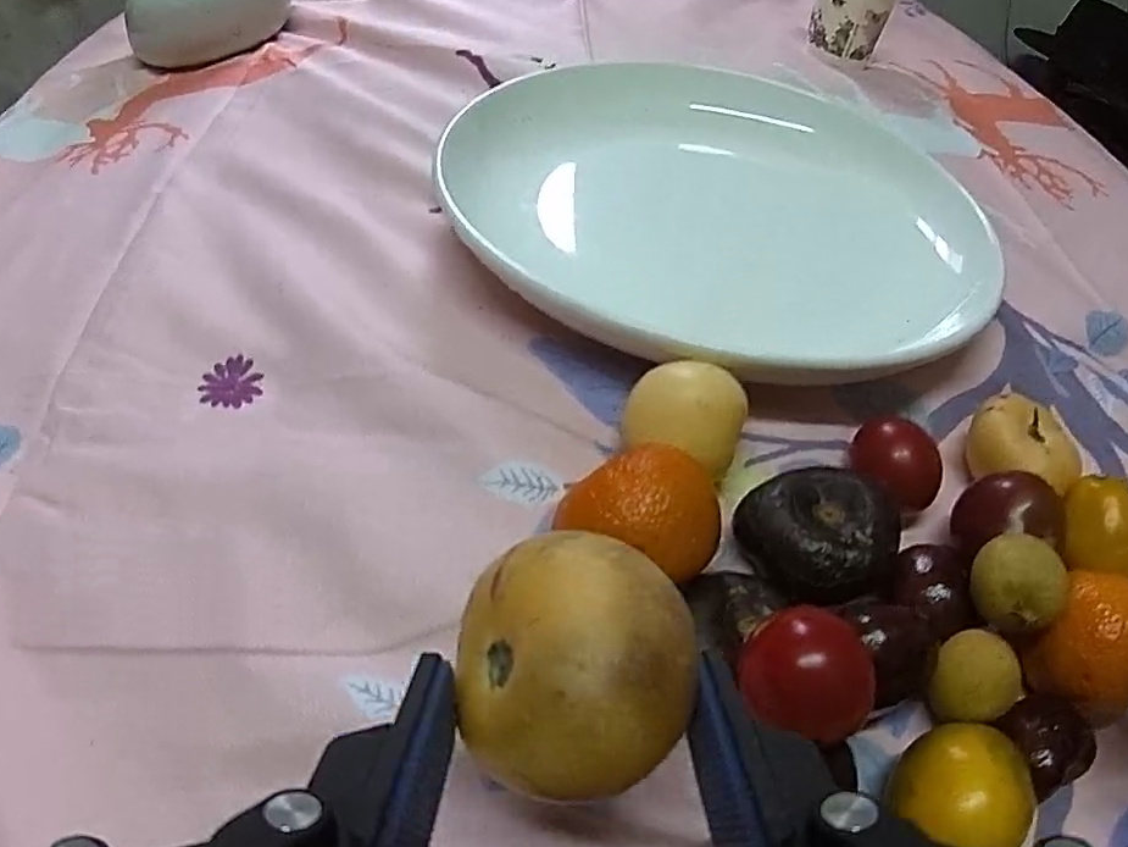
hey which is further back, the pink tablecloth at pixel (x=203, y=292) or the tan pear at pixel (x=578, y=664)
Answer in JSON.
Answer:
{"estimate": "pink tablecloth"}
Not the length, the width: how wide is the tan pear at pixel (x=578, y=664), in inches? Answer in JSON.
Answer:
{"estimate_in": 1.5}
